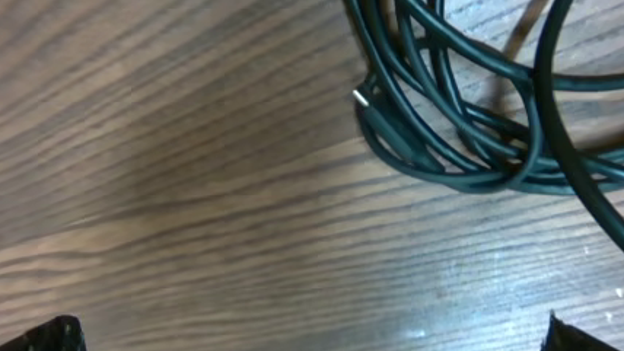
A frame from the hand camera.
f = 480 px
* **the point at x=32, y=40 depth estimate:** 172 mm
* **real distance the point at x=32, y=40 to the point at x=67, y=139:** 37 mm
* **distance between the point at x=580, y=166 and the point at x=53, y=204:** 190 mm
* **depth of the point at x=53, y=204:** 191 mm
* **the point at x=459, y=316 depth estimate:** 186 mm
* **nearer of the point at x=209, y=312 and the point at x=580, y=166:** The point at x=580, y=166
* **Euclidean distance the point at x=209, y=312 to the point at x=398, y=179:** 96 mm
